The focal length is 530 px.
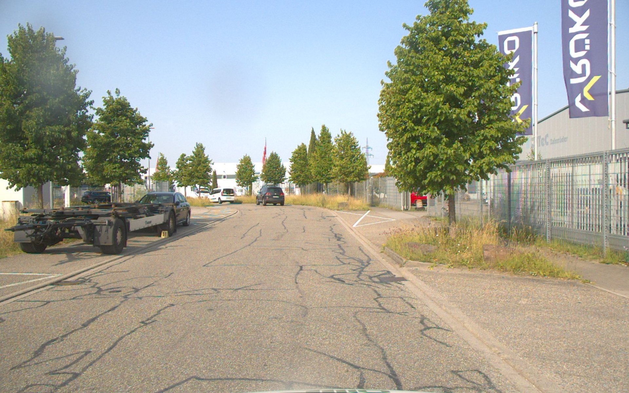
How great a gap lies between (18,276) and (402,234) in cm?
832

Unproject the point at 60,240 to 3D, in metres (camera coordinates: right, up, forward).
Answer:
(-6.84, -1.19, 13.96)

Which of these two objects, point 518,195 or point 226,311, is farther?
point 518,195

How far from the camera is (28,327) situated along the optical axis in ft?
21.0

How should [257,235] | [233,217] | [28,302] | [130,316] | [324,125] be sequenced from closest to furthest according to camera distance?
[130,316], [28,302], [257,235], [233,217], [324,125]

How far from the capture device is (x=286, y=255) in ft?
42.7

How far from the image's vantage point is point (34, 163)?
15.8 m

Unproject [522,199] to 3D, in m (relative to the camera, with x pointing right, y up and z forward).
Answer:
(5.96, -0.16, 15.54)

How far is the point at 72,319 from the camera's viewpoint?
6764 mm

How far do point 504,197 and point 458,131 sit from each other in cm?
653

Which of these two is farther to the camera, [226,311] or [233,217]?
[233,217]

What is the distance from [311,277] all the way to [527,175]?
27.7ft

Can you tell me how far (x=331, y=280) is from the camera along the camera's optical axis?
31.0 feet

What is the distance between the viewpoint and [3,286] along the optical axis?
938cm

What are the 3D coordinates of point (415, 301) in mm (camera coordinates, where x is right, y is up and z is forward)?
(1412, -1510, 7760)

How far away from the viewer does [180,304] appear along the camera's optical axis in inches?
297

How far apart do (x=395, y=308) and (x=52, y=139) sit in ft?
41.5

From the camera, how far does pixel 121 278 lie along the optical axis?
1018 cm

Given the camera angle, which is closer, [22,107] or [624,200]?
[624,200]

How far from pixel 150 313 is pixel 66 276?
449 centimetres

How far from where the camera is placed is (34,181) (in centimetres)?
1563

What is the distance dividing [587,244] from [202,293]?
8483mm

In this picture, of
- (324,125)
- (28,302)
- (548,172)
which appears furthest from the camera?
(324,125)
